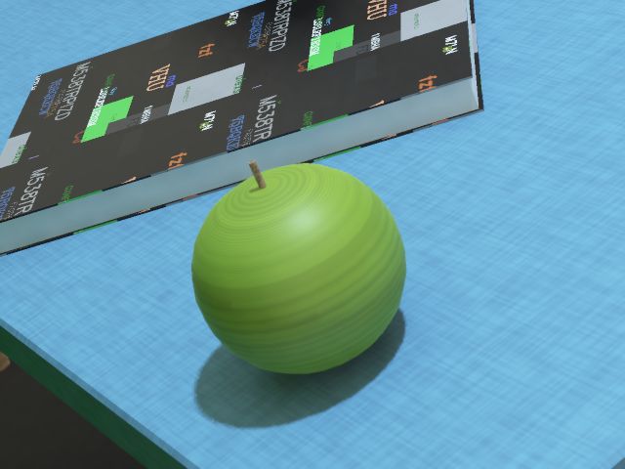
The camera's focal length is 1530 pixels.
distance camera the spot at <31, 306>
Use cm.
~64.7 centimeters
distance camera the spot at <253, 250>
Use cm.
~49.1 centimeters
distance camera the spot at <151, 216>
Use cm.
~67.7 centimeters
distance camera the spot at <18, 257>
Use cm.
~69.1 centimeters
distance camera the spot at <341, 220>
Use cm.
~49.4 centimeters
